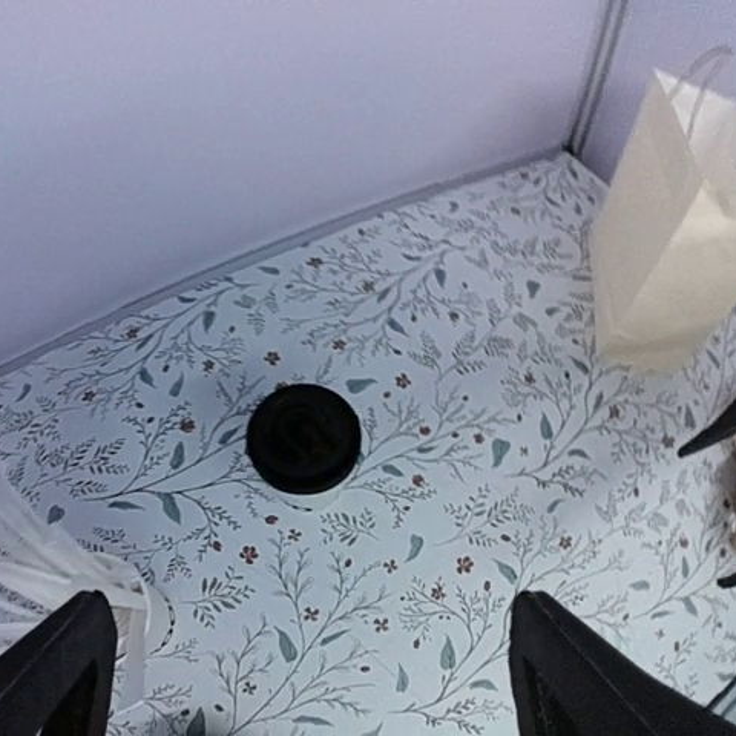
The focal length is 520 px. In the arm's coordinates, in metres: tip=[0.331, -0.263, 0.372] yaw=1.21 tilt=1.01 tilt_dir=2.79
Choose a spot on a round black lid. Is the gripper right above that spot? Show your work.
Round black lid: at (302, 433)
Going straight down, the gripper lands at: (321, 648)
Error right in the picture ≈ -0.011 m
Error up in the picture ≈ 0.155 m
Picture right, in the arm's axes = (cos(yaw), sin(yaw)) = (cos(1.21), sin(1.21)) = (0.353, 0.936)
Picture up, in the arm's axes = (-sin(yaw), cos(yaw)) = (-0.936, 0.353)
Move = error right × picture right + error up × picture up = -0.011 × (0.353, 0.936) + 0.155 × (-0.936, 0.353) = (-0.149, 0.044) m
Goal = tip + move = (0.331, -0.263) + (-0.149, 0.044) = (0.182, -0.219) m
Distance to move = √((-0.149)² + 0.044²) = 0.155 m
Lined up (within 0.02 m)? 0.155 ≥ 0.02, so no
